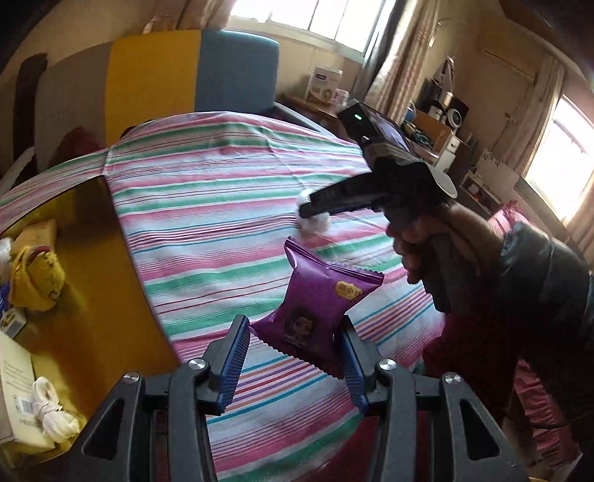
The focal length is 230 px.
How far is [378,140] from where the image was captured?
0.170 m

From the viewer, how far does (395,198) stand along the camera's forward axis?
16.8 centimetres

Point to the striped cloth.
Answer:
[222,208]

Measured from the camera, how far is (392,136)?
0.179 meters

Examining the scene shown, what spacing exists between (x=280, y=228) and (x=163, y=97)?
0.816 m

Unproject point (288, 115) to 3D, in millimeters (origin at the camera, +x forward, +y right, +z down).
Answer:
(868, -33, -529)

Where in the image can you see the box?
(91, 260)

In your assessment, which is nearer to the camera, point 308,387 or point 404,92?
point 308,387

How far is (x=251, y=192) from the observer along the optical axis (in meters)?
0.344

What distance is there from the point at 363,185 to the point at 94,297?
26.5 centimetres

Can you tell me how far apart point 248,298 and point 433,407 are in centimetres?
17.7

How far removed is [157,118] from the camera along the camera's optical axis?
2.259 feet

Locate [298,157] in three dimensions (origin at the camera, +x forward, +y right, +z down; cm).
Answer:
(48.8, 0.4, -18.6)

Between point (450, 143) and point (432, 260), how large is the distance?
2224 millimetres

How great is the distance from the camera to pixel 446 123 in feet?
5.791

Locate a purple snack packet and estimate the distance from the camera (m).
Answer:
(315,301), 0.109 m

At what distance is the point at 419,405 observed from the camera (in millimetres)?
59

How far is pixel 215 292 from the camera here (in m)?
0.199

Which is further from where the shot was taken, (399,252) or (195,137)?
(195,137)

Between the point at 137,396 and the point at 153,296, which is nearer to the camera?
the point at 137,396
